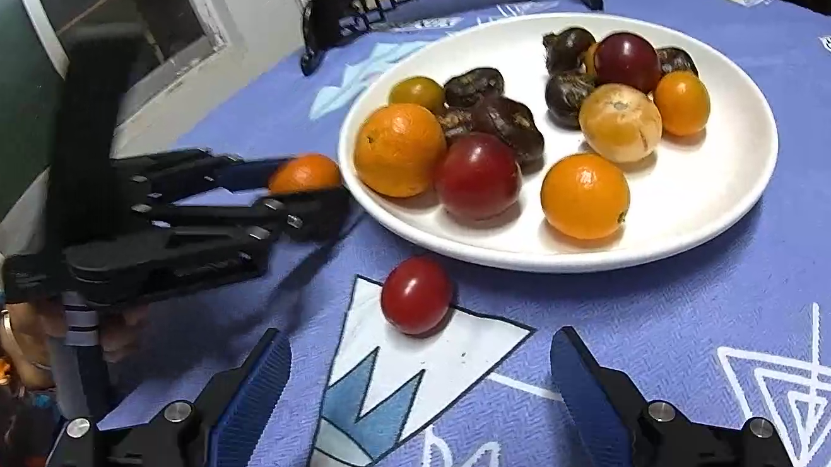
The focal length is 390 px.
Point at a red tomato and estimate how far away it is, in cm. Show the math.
Pixel: (416, 296)
Opposite edges: (385, 280), (447, 312)
Apparent size = sqrt((447 - 385)^2 + (312 - 280)^2) = 70 px
Actual size: about 2.7 cm
Depth = focal length * actual size / apparent size = 390 * 2.7 / 70 = 15.0 cm
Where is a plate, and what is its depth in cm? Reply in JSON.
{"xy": [754, 178], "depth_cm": 11.8}
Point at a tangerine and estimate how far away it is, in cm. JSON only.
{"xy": [305, 174], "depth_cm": 19.8}
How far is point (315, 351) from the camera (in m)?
0.17
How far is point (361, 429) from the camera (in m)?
0.13
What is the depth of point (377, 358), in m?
0.15
